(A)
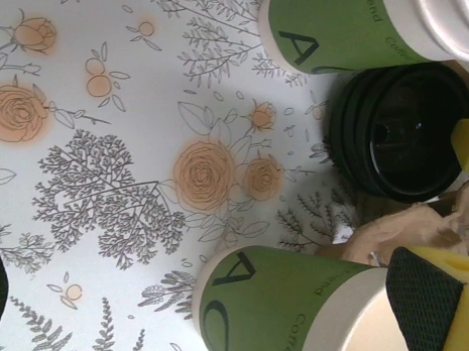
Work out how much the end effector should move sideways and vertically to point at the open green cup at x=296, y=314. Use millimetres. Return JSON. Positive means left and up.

{"left_mm": -38, "up_mm": -55}

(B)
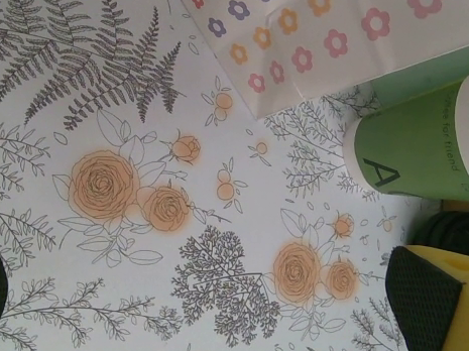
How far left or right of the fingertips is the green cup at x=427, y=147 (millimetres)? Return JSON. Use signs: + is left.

{"left_mm": -145}

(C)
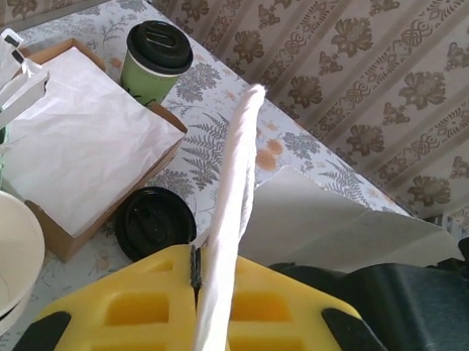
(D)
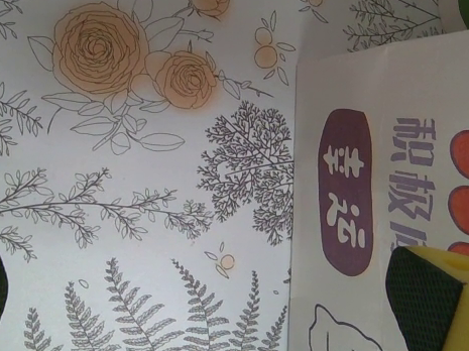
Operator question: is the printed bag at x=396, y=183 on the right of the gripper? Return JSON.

{"estimate": true}

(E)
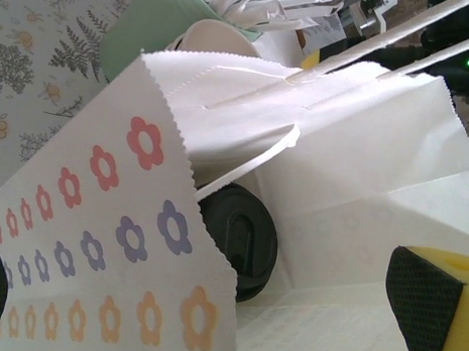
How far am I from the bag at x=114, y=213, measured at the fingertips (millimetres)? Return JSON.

{"estimate_mm": 36}

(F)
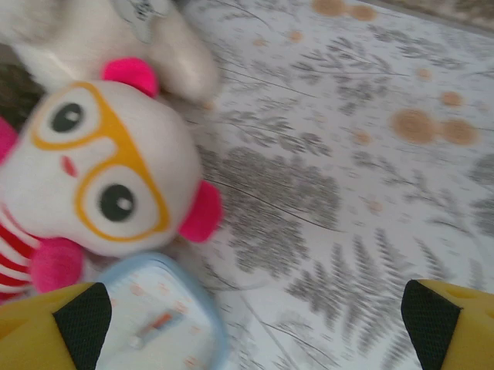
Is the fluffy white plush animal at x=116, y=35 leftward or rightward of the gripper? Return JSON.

{"estimate": "left"}

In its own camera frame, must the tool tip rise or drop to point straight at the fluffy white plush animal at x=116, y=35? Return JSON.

{"estimate": "up"}

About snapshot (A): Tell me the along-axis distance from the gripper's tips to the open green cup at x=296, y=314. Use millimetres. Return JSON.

{"estimate_mm": 29}

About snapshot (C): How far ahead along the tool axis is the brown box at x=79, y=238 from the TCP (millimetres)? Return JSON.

{"estimate_mm": 219}

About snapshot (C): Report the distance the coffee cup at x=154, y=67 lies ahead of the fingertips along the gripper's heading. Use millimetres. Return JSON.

{"estimate_mm": 395}

